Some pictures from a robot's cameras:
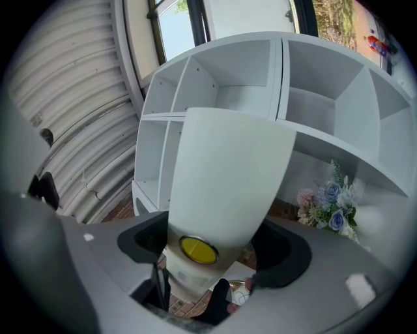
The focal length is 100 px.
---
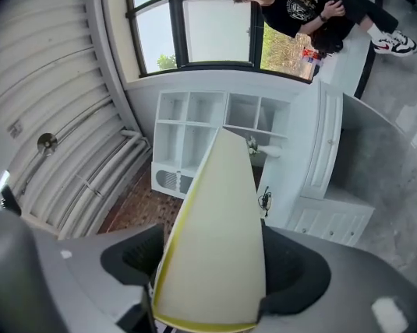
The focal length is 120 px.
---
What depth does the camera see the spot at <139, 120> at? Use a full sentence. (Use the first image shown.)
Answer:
In camera coordinates, the spot at <139, 120> has a depth of 114.1 centimetres.
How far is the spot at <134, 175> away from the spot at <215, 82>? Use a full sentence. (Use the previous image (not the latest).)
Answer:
The direct distance between the spot at <134, 175> and the spot at <215, 82> works out to 126.8 centimetres.
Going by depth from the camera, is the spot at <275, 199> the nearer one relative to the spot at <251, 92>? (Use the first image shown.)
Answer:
no
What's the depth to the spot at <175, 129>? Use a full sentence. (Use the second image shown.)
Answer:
The z-distance from the camera to the spot at <175, 129> is 121.1 centimetres.
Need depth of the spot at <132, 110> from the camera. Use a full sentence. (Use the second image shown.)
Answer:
The distance from the camera to the spot at <132, 110> is 147.1 centimetres.
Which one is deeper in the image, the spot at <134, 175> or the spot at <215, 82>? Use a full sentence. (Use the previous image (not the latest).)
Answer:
For the spot at <215, 82> versus the spot at <134, 175>, the deeper object is the spot at <134, 175>.
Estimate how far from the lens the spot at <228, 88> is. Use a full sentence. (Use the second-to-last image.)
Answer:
The z-distance from the camera to the spot at <228, 88> is 41.8 centimetres.
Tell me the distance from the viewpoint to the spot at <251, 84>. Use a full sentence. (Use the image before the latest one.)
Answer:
Judging by eye, the spot at <251, 84> is 35.3 centimetres from the camera.
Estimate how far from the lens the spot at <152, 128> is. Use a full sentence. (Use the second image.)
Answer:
The distance from the camera to the spot at <152, 128> is 163.4 centimetres.
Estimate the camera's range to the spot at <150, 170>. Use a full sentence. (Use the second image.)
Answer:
Along the camera's viewing axis, the spot at <150, 170> is 161.7 centimetres out.
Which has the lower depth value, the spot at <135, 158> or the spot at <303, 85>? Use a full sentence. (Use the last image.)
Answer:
Between the spot at <135, 158> and the spot at <303, 85>, the one that comes first in depth is the spot at <303, 85>.
